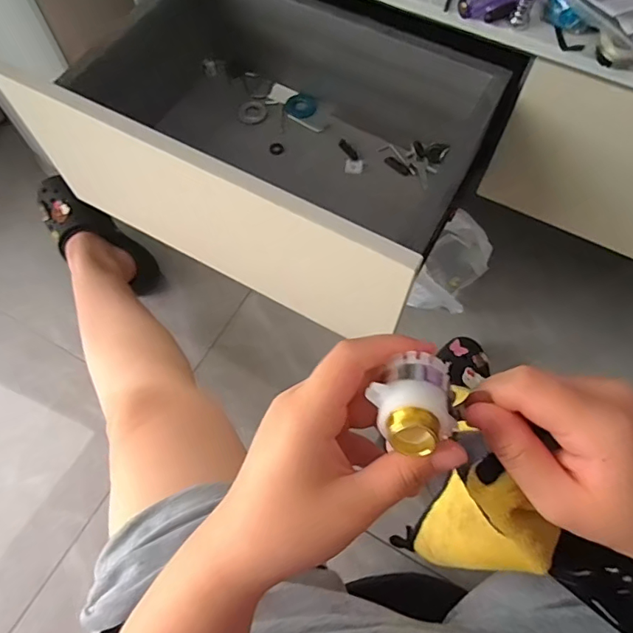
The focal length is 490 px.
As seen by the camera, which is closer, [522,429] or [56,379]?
[522,429]

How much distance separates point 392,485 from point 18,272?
33.49 inches

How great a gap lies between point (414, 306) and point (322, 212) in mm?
479

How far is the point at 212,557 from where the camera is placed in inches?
8.25

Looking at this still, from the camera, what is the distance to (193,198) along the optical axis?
2.175ft

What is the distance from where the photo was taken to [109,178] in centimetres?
63.0

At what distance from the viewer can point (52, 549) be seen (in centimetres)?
69.8

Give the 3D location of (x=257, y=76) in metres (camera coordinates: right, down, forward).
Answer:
(-0.090, -0.368, 0.746)

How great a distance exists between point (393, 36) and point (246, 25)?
21.5 centimetres

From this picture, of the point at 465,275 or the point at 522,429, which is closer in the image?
the point at 522,429

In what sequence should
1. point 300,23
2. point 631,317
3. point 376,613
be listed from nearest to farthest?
point 376,613
point 300,23
point 631,317

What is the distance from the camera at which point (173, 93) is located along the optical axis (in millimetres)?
710

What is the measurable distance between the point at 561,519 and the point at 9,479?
82.4 cm

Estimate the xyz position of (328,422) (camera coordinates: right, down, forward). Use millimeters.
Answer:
(5, 45, 207)

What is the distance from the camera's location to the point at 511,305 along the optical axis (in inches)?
35.38

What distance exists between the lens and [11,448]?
78.4cm

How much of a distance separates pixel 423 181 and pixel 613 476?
53.1cm

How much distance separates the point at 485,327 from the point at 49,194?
0.804 meters

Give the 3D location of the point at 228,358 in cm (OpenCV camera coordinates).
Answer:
(-15.6, 7.4, 86.4)

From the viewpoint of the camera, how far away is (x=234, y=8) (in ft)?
2.116

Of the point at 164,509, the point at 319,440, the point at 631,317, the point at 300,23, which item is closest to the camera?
the point at 319,440

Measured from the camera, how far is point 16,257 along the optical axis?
0.877 meters

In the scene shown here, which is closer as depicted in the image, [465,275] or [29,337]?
[29,337]
